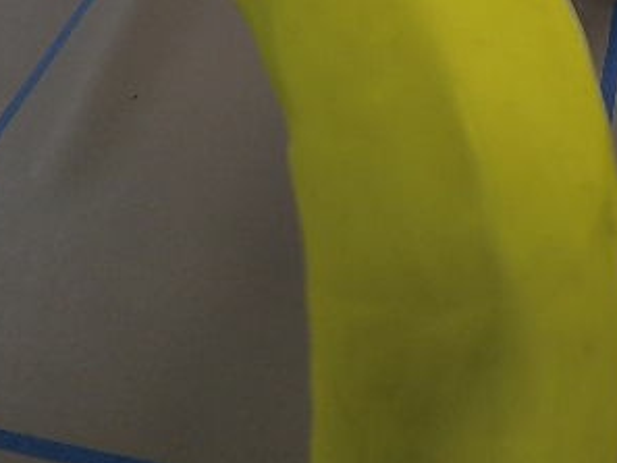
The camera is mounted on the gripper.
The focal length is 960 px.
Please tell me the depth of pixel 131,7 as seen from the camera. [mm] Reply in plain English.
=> In camera coordinates, pixel 131,7 has a depth of 721 millimetres.
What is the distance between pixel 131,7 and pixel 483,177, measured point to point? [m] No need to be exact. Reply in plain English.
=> The vector from pixel 131,7 to pixel 483,177 has a length of 0.66 metres.
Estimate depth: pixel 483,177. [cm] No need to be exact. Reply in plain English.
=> Pixel 483,177 appears at a camera distance of 10 centimetres.
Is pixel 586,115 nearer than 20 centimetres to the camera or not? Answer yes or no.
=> yes
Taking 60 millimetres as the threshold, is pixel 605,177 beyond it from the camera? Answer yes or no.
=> yes
